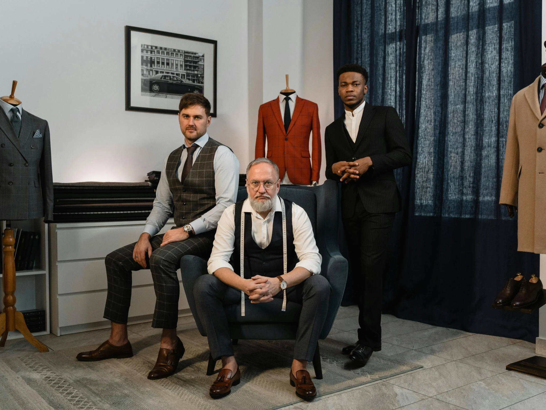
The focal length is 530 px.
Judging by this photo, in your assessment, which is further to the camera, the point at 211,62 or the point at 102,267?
the point at 211,62

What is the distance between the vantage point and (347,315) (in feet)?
13.1

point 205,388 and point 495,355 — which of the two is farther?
point 495,355

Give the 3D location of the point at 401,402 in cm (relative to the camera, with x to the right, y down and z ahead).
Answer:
(54, 84, 226)

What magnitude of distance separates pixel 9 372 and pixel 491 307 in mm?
2805

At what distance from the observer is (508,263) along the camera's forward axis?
3.33 m

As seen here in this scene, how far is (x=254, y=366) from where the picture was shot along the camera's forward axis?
271 centimetres

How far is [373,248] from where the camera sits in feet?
9.12

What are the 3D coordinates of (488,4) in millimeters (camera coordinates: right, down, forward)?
(1390, -1294, 3439)

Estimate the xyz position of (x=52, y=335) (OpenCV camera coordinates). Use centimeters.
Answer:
(-140, 83, 339)

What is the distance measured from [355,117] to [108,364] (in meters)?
1.84

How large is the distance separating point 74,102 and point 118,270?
5.38 ft

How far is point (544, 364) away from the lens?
2.67m

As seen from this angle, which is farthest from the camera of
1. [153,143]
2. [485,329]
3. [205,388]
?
[153,143]

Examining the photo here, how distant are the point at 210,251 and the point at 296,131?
137 cm

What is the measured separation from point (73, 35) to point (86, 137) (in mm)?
734

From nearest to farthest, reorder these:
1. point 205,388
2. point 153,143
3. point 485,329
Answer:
1. point 205,388
2. point 485,329
3. point 153,143

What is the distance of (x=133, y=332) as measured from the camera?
11.3 feet

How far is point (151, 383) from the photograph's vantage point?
97.5 inches

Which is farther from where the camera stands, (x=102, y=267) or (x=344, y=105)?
(x=102, y=267)

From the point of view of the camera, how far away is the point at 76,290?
11.2ft

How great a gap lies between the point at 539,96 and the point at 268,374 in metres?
1.92

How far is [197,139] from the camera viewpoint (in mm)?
2882
